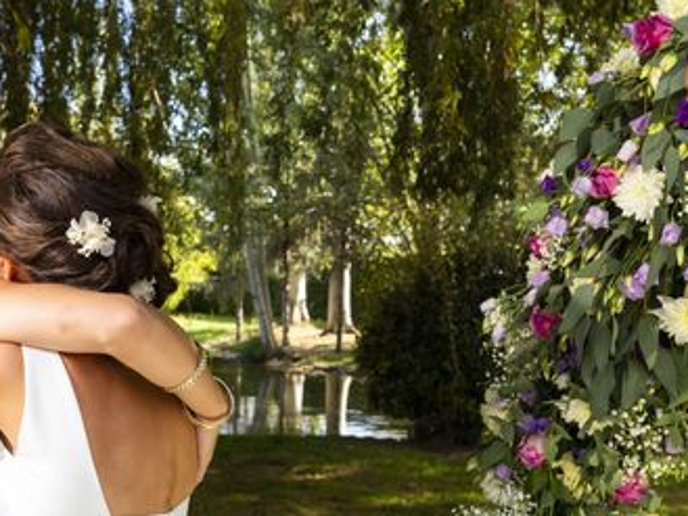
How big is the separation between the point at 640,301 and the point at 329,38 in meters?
2.92

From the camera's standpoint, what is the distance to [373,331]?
420 inches

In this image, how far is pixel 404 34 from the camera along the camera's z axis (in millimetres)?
4674

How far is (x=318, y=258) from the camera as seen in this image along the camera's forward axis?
1935 cm

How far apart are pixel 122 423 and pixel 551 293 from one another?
1103 mm

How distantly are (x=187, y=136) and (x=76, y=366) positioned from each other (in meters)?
3.55

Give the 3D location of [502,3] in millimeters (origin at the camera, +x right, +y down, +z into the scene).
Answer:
(565, -916, 4052)

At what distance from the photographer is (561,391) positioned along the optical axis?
2735 millimetres

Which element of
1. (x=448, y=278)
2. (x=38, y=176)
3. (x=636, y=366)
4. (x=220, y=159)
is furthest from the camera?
(x=448, y=278)

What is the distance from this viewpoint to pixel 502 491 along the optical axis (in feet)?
9.32

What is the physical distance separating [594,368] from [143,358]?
3.64 ft

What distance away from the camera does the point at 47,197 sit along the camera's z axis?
6.57ft

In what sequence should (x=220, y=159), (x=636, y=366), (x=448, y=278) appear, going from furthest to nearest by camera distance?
(x=448, y=278) → (x=220, y=159) → (x=636, y=366)

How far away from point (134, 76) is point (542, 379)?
2832mm

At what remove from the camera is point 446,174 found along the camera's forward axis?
465 centimetres

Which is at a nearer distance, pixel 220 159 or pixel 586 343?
pixel 586 343

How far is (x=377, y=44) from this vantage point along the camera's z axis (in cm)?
536

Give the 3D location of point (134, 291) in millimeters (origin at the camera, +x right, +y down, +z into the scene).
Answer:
(-420, 67, 2155)

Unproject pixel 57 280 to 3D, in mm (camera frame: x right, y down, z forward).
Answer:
(-542, 43, 2017)

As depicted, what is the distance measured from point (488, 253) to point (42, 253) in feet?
26.8

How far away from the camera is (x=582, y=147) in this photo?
2572 millimetres

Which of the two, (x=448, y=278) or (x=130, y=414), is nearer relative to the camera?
(x=130, y=414)

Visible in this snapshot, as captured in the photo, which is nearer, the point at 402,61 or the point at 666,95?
the point at 666,95
